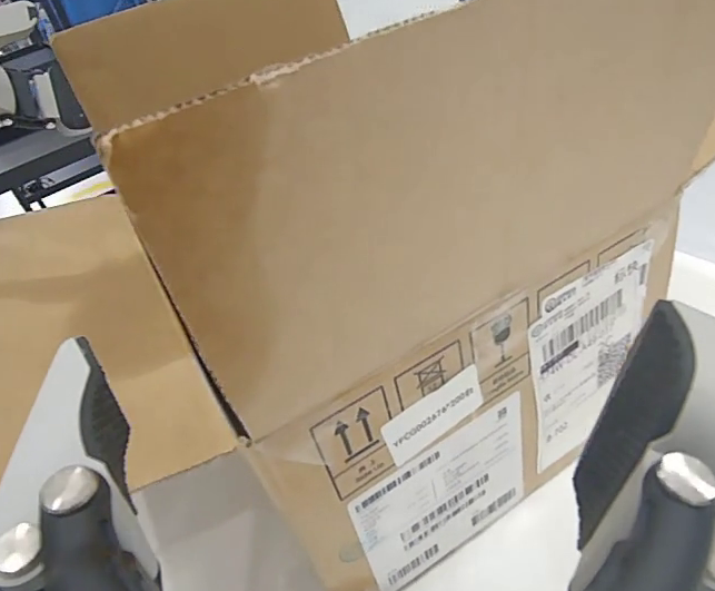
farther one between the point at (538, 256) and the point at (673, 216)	The point at (673, 216)
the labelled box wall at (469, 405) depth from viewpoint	248 millimetres
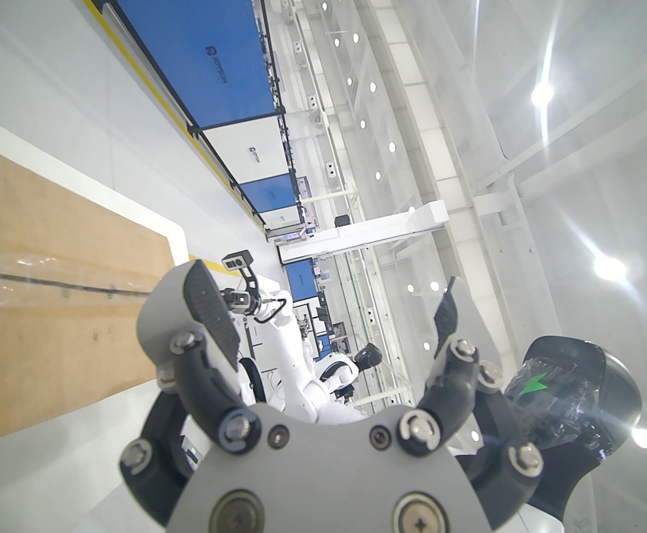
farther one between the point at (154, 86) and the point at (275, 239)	The point at (275, 239)
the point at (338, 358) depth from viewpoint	2069 millimetres
